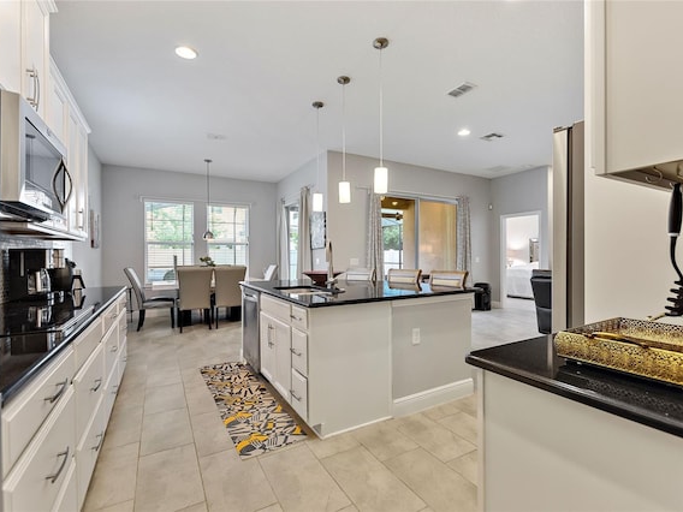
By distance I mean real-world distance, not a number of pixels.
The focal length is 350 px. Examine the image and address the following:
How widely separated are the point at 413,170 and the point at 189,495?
20.0ft

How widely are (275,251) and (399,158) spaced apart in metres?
3.64

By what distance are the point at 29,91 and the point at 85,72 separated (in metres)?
1.75

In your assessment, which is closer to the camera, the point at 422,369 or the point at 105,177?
the point at 422,369

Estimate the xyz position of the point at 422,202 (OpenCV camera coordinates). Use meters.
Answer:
(1.67, -1.09, 7.06)

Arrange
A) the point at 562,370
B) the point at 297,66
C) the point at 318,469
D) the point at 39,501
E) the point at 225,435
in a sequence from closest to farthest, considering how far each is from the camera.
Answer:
the point at 562,370, the point at 39,501, the point at 318,469, the point at 225,435, the point at 297,66

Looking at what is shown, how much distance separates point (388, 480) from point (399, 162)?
219 inches

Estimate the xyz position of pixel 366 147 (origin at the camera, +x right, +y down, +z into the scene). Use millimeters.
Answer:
(402, -1730, 5534)

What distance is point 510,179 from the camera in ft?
24.2

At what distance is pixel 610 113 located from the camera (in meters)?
0.67

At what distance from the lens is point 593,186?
1323 mm

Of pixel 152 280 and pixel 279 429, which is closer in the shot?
pixel 279 429

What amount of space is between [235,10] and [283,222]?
5.46 metres

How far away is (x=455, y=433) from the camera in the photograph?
7.49 ft

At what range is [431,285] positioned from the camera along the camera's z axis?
10.4ft

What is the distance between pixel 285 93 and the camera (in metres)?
3.70

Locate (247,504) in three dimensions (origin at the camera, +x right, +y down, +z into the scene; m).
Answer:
(-0.45, 1.19, 1.70)

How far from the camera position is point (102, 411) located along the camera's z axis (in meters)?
2.12

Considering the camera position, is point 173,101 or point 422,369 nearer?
point 422,369

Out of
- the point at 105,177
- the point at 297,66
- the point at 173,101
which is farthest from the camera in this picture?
the point at 105,177

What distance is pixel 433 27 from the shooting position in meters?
2.59

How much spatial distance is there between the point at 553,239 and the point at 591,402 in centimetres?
122

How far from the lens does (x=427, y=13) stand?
8.03ft
